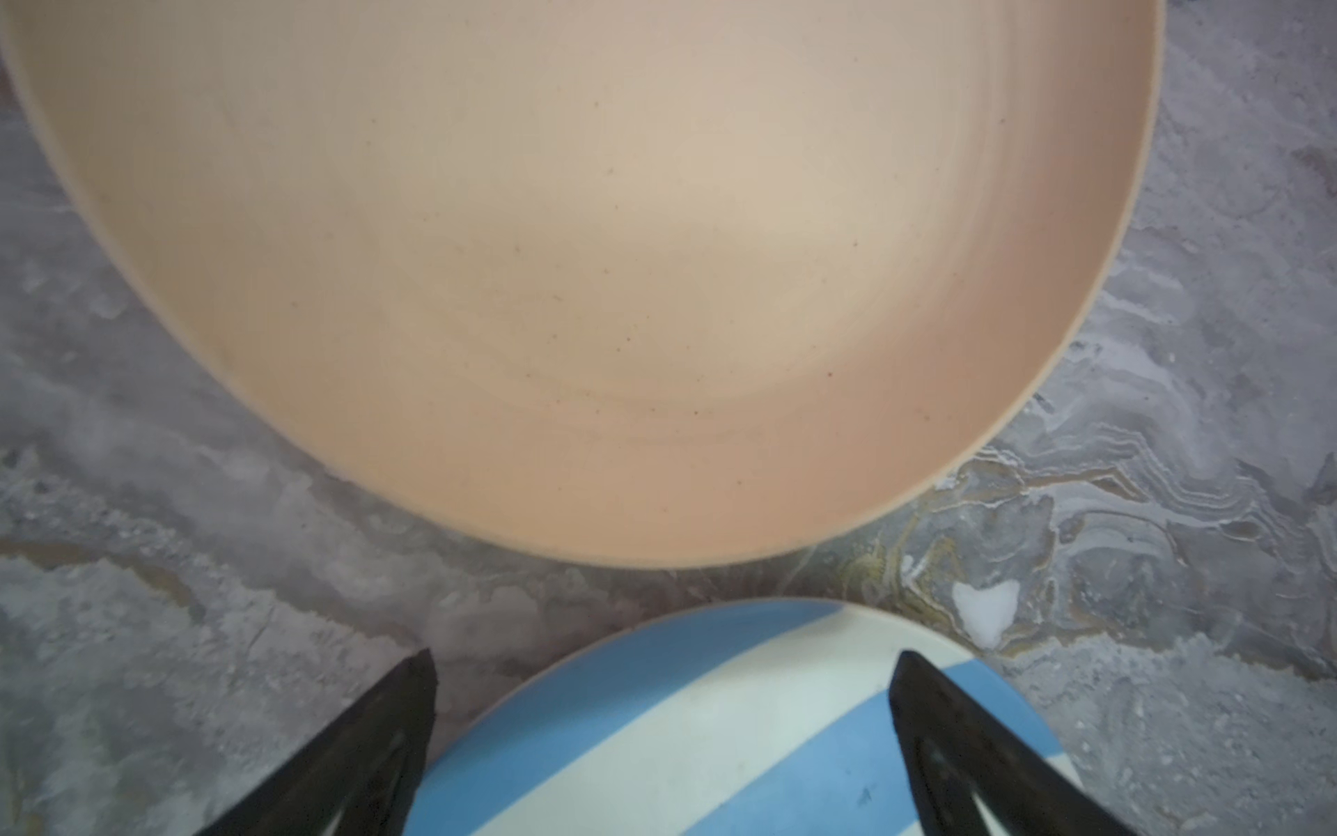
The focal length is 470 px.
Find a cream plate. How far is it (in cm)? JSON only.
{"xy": [579, 253], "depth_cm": 10.3}
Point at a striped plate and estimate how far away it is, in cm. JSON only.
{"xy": [688, 723], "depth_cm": 10.5}
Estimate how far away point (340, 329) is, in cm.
8.7
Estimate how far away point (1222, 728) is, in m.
0.146
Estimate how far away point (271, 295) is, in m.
0.080
